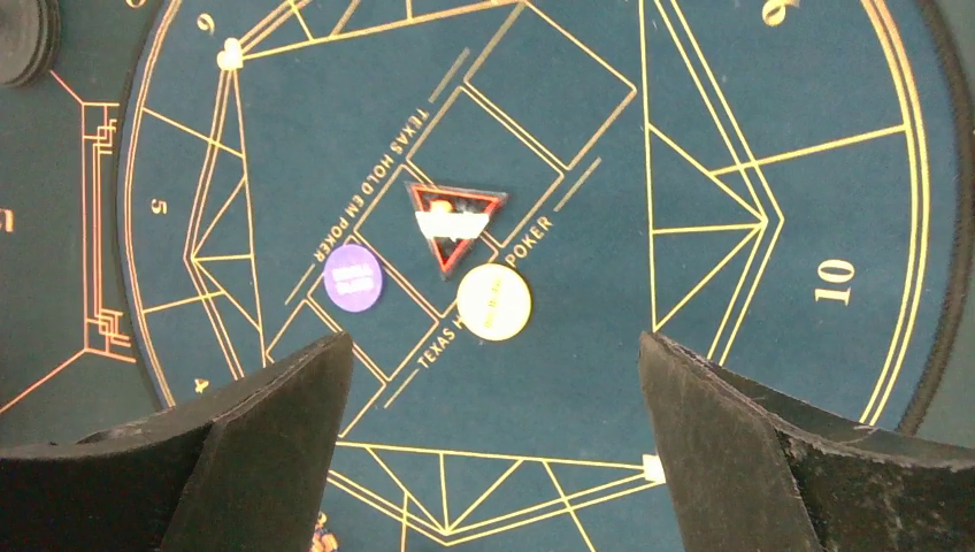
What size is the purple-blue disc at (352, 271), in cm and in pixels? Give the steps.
Physical size ≈ 4.8 cm
Endpoints: (352, 244), (352, 312)
Size in the image = 312 - 244 = 68 px
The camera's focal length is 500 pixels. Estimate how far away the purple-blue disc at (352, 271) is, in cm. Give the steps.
Distance = focal length × physical size / size in the image = 500 × 4.8 / 68 = 35.3 cm
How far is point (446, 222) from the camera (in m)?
0.32
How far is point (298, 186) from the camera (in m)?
0.36
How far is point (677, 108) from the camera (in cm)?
27.8
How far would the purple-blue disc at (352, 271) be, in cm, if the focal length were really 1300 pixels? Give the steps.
Distance = focal length × physical size / size in the image = 1300 × 4.8 / 68 = 91.8 cm
